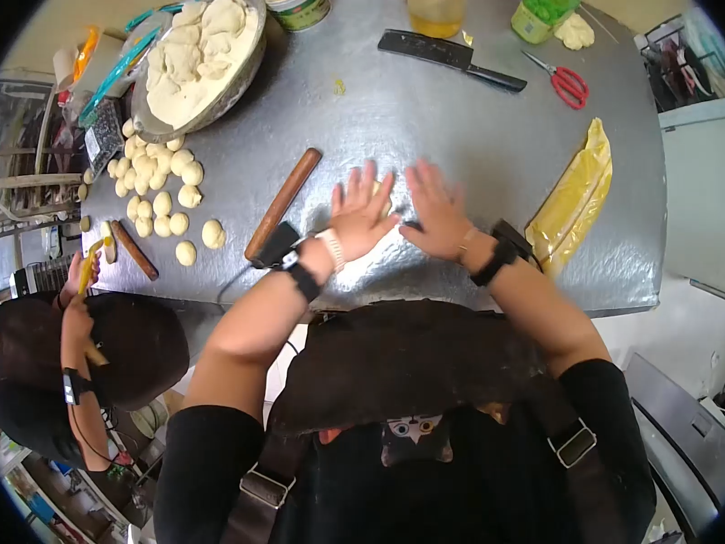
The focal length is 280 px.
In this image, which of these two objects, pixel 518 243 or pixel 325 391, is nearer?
pixel 325 391

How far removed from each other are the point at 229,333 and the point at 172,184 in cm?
44.6

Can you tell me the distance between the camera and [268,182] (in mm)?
479

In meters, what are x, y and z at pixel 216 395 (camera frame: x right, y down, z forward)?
(-0.157, 0.132, 0.250)

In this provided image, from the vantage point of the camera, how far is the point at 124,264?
600 mm

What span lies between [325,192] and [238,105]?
0.271m

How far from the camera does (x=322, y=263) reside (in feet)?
1.188

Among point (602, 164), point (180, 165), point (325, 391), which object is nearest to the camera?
point (325, 391)

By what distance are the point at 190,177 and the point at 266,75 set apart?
25.8cm

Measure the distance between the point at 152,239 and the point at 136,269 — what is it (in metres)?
0.132

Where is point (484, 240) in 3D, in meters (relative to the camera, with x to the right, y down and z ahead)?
(0.162, -0.042, 0.348)

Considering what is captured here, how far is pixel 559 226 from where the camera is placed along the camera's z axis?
38.6 centimetres

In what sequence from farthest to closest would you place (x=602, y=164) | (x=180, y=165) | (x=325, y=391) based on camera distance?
(x=180, y=165) > (x=602, y=164) > (x=325, y=391)

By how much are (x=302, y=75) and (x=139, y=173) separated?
0.448 metres

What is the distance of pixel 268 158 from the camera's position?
0.468 m

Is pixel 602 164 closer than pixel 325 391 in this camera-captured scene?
No

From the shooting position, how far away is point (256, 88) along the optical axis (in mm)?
437

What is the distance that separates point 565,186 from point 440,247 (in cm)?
27.2

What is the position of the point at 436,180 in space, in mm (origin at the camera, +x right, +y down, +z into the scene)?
(114, -142, 408)

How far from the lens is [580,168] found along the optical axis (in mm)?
367

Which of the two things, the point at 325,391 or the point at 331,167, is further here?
the point at 331,167

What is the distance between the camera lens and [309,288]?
1.216 feet

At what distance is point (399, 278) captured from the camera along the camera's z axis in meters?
0.489
